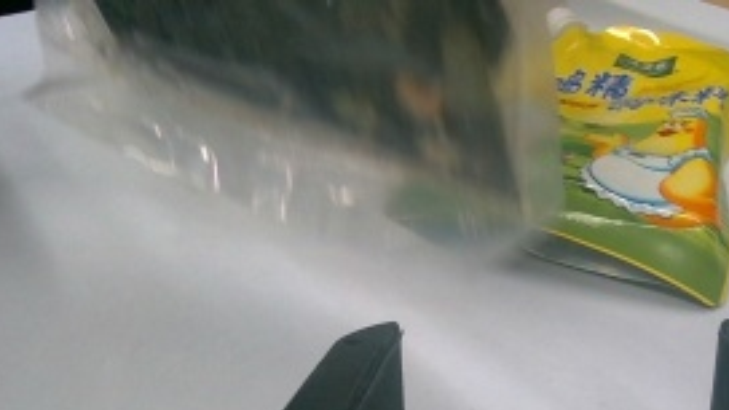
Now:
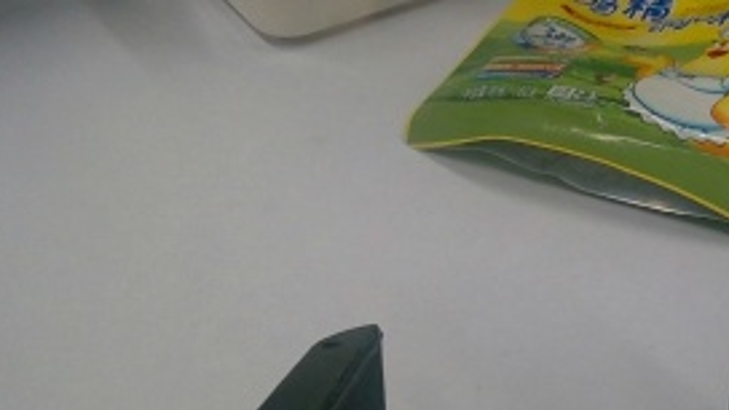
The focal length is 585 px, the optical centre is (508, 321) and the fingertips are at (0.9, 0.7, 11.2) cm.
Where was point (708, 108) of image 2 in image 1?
[656, 184]
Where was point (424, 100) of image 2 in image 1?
[406, 176]
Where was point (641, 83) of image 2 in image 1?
[598, 161]
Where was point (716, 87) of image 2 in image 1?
[664, 165]
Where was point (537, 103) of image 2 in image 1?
[503, 180]
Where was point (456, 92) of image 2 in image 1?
[433, 169]
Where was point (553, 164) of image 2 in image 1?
[516, 234]
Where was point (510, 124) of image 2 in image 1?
[479, 199]
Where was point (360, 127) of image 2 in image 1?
[346, 200]
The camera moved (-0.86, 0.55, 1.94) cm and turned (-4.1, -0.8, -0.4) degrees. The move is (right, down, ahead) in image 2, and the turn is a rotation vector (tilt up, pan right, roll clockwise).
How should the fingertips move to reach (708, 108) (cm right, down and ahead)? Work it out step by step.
Match in image 1: (656, 184)
Lens distortion: small
Corrected for the turn = (656, 184) rotated by (4.1, 0.8, 0.4) degrees = (669, 140)
Parallax in x = 669 - 708 = -39 px
Pixels from centre = 669 - 508 = 161 px
Depth = (focal length × move right - pixels from centre × move ahead) / parallax = (585 × (-0.86) - 161 × 1.94) / (-39) = (-503.1 - 312.34) / (-39) = -815.44 / (-39) = 20.9 cm
Right of the camera = (x - centre x) × depth / focal length = (708 - 508) × 20.9 / 585 = 7.1 cm
Down from the camera = (y - centre y) × depth / focal length = (108 - 321) × 20.9 / 585 = -7.6 cm
From the fingertips = (right, down, depth) - fingertips = (7.1, -7.6, 20.9) - (0.9, 0.7, 11.2) = (6.2, -8.3, 9.7) cm
Between the fingers? no
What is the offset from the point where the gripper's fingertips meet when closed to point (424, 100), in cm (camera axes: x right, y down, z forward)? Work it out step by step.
Match in image 1: (406, 176)
Lens distortion: small
Corrected for the turn = (406, 176) rotated by (4.1, 0.8, 0.4) degrees = (414, 130)
Parallax in y = 130 - 100 = 30 px
Pixels from centre = 130 - 321 = -191 px
Depth = (focal length × move down - pixels from centre × move ahead) / parallax = (585 × 0.55 - (-191) × 1.94) / 30 = (321.75 - (-370.54)) / 30 = 692.29 / 30 = 23.1 cm
Right of the camera = (x - centre x) × depth / focal length = (424 - 508) × 23.1 / 585 = -3.3 cm
Down from the camera = (y - centre y) × depth / focal length = (100 - 321) × 23.1 / 585 = -8.7 cm
From the fingertips = (right, down, depth) - fingertips = (-3.3, -8.7, 23.1) - (0.9, 0.7, 11.2) = (-4.2, -9.4, 11.9) cm
Between the fingers? no
